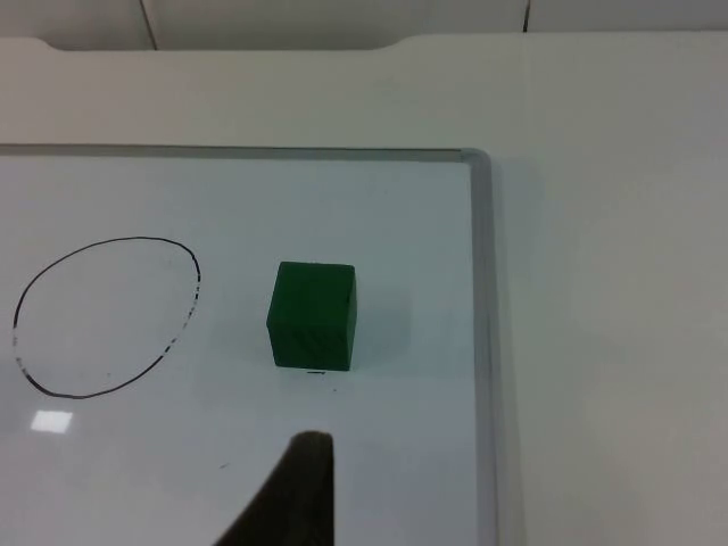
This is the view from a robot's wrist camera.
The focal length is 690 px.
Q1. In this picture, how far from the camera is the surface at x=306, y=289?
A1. Close to 42.5 centimeters.

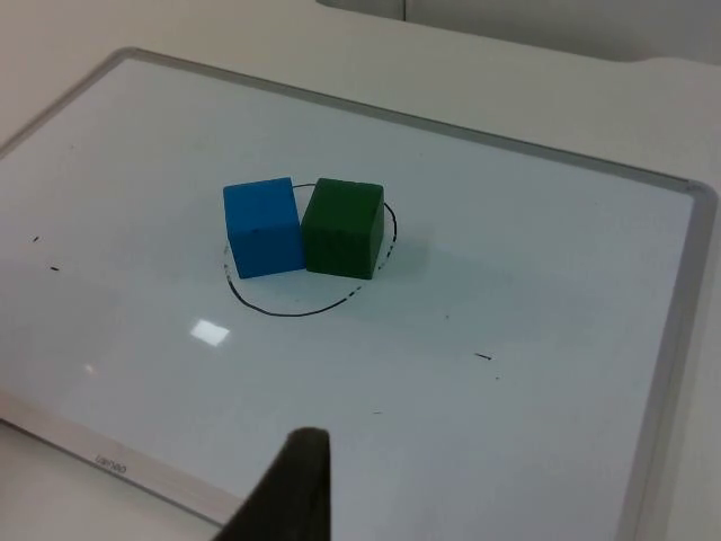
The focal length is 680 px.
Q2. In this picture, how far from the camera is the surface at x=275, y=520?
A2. Close to 8.7 centimeters.

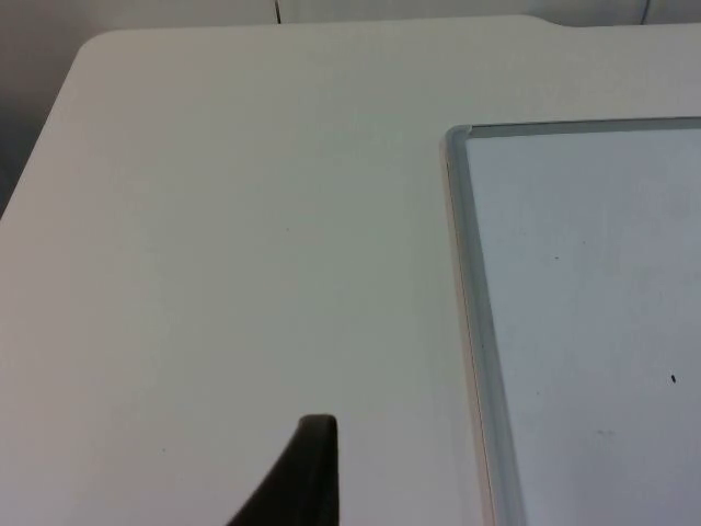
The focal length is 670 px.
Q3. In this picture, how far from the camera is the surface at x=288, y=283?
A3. Close to 48.9 centimeters.

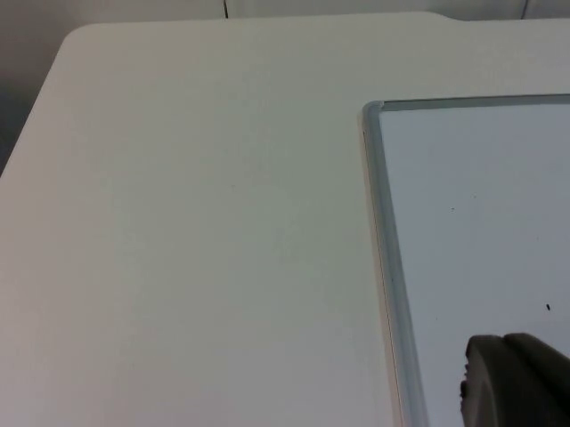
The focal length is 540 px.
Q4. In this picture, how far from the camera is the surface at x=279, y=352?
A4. Close to 40.7 centimeters.

